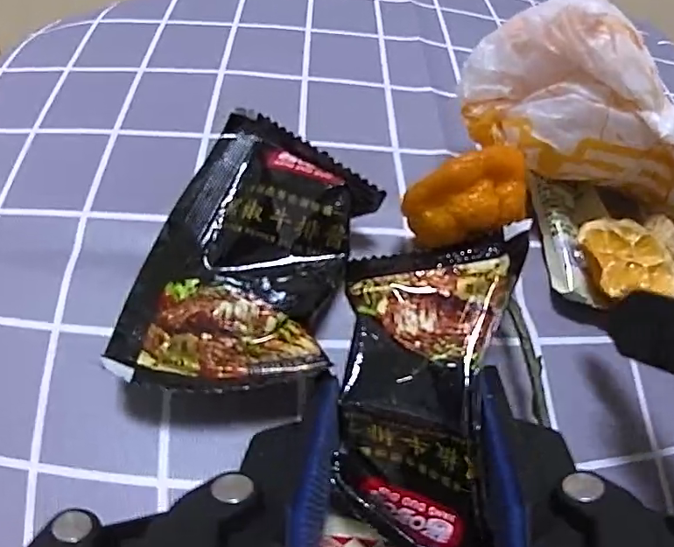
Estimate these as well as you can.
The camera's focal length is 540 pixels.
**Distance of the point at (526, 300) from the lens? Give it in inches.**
6.2 in

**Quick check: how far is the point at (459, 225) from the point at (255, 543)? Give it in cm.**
9.3 cm

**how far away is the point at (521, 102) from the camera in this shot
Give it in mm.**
144 mm

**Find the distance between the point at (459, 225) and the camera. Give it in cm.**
13.6 cm

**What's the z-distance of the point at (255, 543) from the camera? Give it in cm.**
7.1 cm

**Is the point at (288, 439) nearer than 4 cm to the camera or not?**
no

